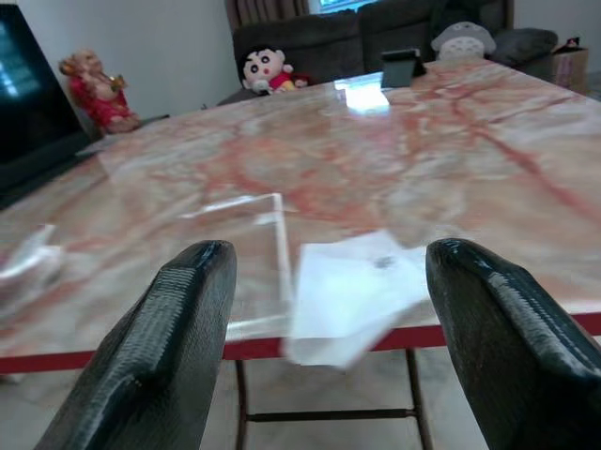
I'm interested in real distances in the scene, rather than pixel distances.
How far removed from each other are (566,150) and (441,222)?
0.576 ft

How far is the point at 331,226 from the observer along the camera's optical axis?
342mm

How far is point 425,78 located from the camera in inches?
31.13

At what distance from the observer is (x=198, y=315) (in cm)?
6.9

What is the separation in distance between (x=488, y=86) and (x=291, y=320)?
0.58 meters

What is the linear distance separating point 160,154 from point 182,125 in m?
0.23

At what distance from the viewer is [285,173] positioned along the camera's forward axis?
18.84 inches

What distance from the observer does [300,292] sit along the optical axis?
0.859 feet

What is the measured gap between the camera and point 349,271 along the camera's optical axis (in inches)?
10.79

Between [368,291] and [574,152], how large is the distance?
274 mm

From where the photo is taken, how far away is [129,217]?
0.47m

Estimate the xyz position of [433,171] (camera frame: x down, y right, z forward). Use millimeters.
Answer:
(-57, 136, 395)

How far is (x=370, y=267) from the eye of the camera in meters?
0.27

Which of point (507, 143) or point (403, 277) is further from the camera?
point (507, 143)

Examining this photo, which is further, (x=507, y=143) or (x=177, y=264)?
(x=507, y=143)

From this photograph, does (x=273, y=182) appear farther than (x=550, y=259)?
Yes

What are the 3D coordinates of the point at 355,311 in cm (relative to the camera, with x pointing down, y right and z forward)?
(5.3, 3.3, 23.6)

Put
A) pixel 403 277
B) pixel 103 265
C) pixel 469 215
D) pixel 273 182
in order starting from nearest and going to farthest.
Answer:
pixel 403 277
pixel 469 215
pixel 103 265
pixel 273 182

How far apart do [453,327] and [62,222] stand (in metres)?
0.55

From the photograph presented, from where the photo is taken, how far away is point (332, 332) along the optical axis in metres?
0.22

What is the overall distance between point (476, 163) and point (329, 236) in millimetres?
183

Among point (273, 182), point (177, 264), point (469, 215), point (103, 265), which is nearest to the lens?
point (177, 264)

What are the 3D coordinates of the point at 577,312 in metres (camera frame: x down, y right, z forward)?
(0.047, 0.150, 0.207)
